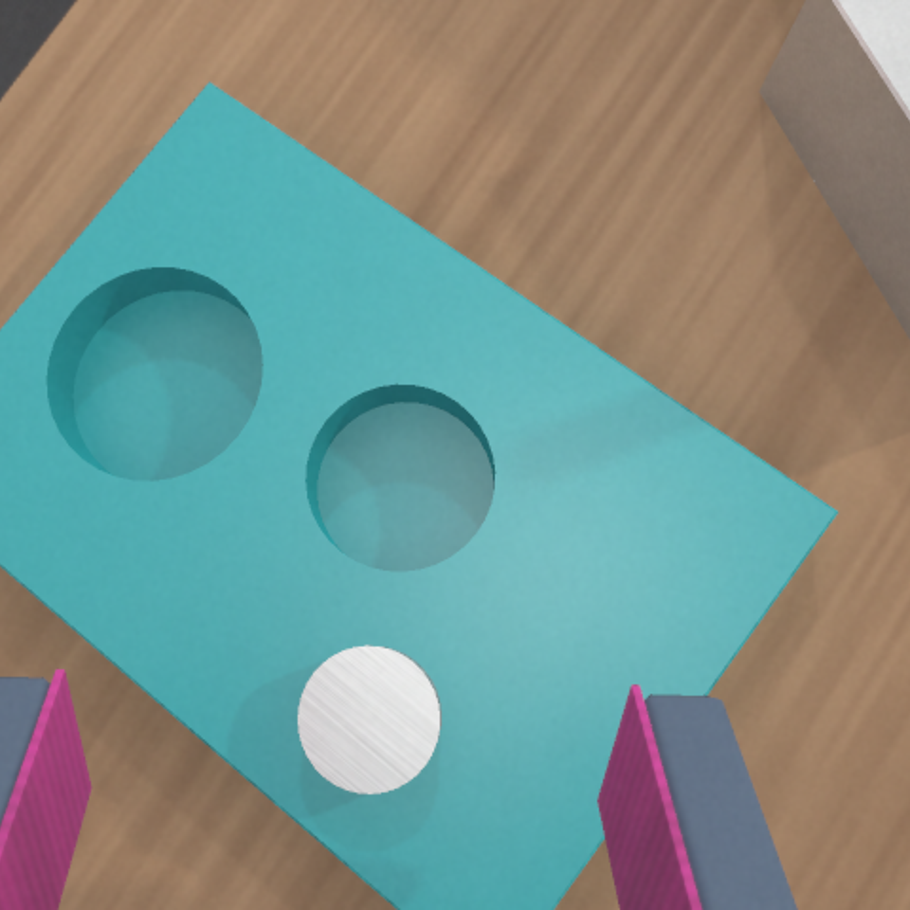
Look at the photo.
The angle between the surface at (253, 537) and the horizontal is 0 deg.
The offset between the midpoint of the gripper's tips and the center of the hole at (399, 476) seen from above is 0.04 meters.
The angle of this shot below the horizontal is 79 deg.
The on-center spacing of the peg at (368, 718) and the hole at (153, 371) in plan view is 0.07 meters.
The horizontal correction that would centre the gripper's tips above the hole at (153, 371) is 0.07 meters.
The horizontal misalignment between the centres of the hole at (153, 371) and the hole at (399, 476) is 0.05 meters.
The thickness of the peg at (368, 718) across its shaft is 0.02 meters.
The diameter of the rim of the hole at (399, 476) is 0.03 meters.
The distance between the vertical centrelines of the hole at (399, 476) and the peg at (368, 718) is 0.04 meters.
